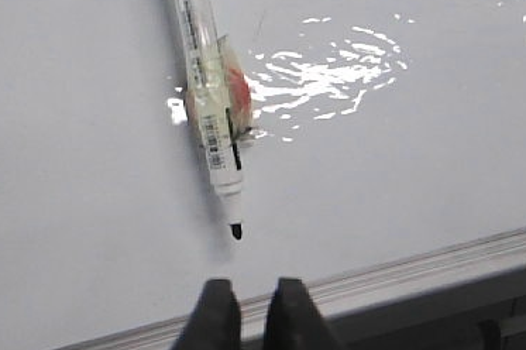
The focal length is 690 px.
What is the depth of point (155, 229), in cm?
31.2
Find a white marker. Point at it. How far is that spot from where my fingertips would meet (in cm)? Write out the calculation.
Where the fingertips would meet: pixel (250, 329), depth ≈ 11.6 cm
White marker: pixel (206, 78), depth ≈ 28.9 cm
Ahead = object depth - fingertip depth = 28.9 - 11.6 = 17.3 cm
Right of the fingertips ≈ -1.9 cm
Down from the fingertips ≈ -5.5 cm
Distance = sqrt(ahead^2 + right^2 + down^2) = sqrt(17.3^2 + (-1.9)^2 + (-5.5)^2) = 18.3 cm
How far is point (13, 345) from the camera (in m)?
0.303
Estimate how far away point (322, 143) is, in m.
0.325
